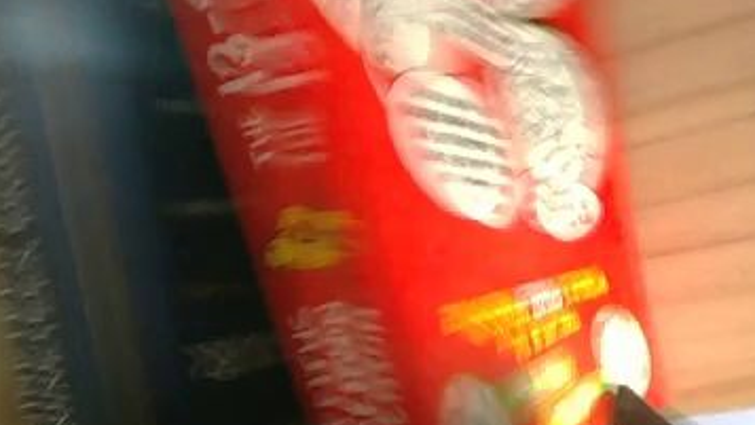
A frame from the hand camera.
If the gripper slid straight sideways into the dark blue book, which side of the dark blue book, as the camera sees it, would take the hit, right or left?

Right

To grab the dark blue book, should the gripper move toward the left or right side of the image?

Left

